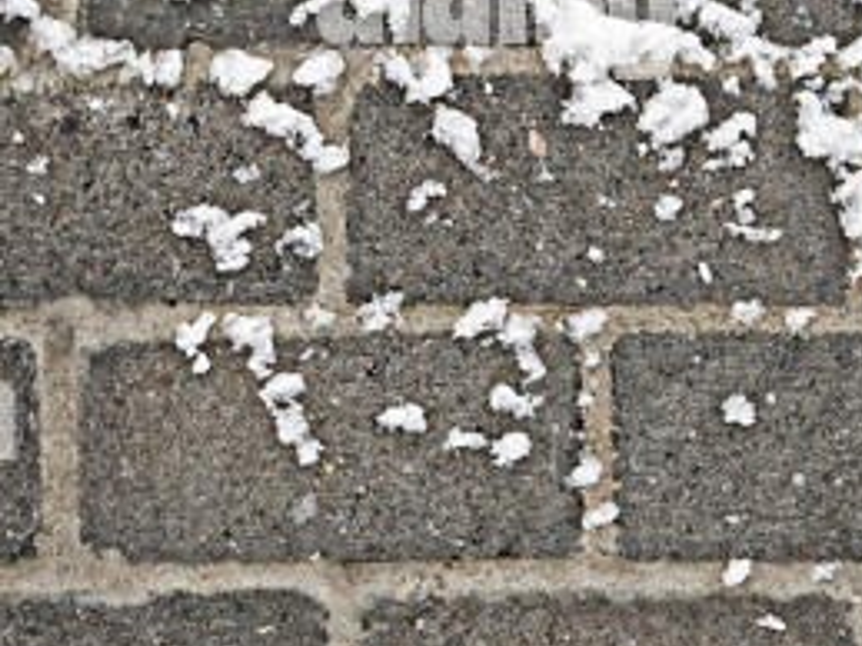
Depth of the brick at 361,477 from the viewer? Tell me briefly. Roughly 111.2 cm from the viewpoint.
Along whichever side is longest, how long is the brick at 361,477? Tell me briefly. It's about 20.0 cm long.
